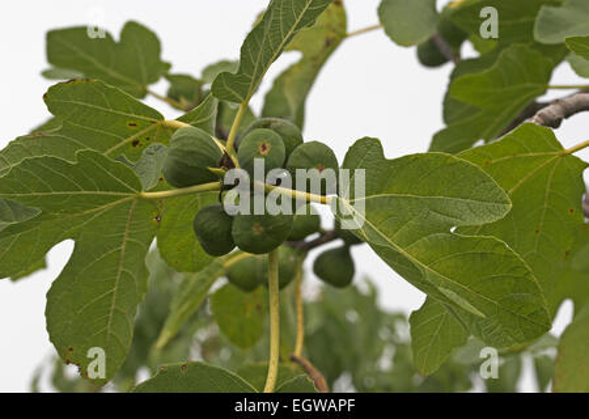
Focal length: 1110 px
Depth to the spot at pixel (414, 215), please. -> approximately 68.4cm
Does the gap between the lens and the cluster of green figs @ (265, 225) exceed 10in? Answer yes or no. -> yes
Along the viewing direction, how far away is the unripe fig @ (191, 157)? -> approximately 69.0cm
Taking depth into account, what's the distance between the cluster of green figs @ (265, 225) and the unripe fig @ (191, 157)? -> approximately 6.2cm
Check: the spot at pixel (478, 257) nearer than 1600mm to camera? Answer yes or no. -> yes
